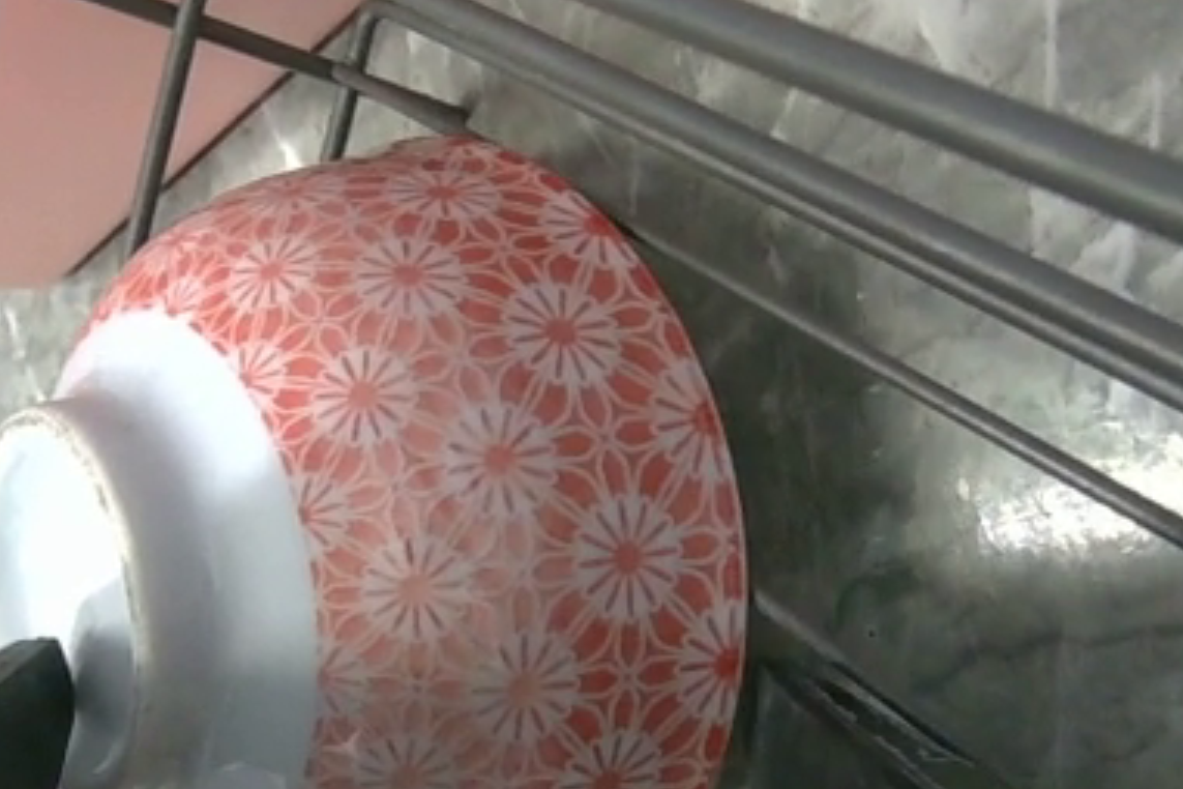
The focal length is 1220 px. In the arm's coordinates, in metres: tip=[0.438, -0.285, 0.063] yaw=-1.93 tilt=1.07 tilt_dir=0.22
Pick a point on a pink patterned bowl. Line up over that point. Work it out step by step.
Pink patterned bowl: pixel (367, 517)
Where the gripper would land: (407, 677)
Error right in the picture: about 0.017 m (as if seen from straight overhead; perspective puts the point's pixel left of the landing spot)
Error up in the picture: about 0.020 m
Picture right, in the arm's axes = (cos(yaw), sin(yaw)) = (cos(-1.93), sin(-1.93)) = (-0.352, -0.936)
Picture up, in the arm's axes = (-sin(yaw), cos(yaw)) = (0.936, -0.352)
Move = error right * picture right + error up * picture up = 0.017 * (-0.352, -0.936) + 0.020 * (0.936, -0.352) = (0.013, -0.023) m
Target = tip + move = (0.438, -0.285) + (0.013, -0.023) = (0.451, -0.308) m
Length of the move = sqrt(0.013^2 + (-0.023)^2) = 0.026 m
Lined up before moving (within 0.02 m)? 0.026 >= 0.02, so no
